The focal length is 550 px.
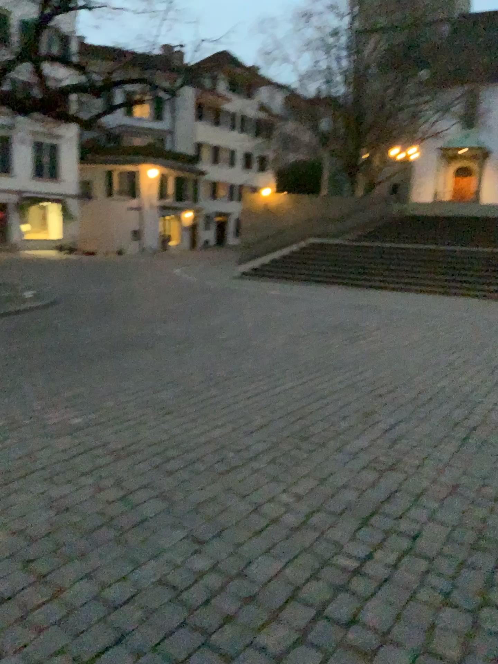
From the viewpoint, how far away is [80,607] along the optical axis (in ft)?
6.60

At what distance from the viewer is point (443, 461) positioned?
11.5ft

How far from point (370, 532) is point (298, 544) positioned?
1.25 ft

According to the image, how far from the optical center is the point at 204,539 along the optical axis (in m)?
2.49

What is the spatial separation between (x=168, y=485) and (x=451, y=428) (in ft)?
7.49

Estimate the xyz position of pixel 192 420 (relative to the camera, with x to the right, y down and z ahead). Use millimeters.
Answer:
(-424, 722, 4188)

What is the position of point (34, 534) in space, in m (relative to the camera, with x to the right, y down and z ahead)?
(-0.96, 0.94, 2.49)

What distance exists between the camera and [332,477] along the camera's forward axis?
10.6 ft

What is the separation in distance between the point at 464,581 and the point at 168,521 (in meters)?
1.32

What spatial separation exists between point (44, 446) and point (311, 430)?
1.83m

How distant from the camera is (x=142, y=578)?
7.18 feet

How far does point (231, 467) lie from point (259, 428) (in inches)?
29.9

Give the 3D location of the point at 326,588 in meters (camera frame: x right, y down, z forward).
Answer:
(0.31, 1.03, 2.17)

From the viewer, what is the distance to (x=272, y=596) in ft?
6.92

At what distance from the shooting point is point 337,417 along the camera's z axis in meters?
4.36

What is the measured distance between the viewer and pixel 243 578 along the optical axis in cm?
221

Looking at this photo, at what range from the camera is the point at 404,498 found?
2.99 metres

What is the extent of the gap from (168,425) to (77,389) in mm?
1240
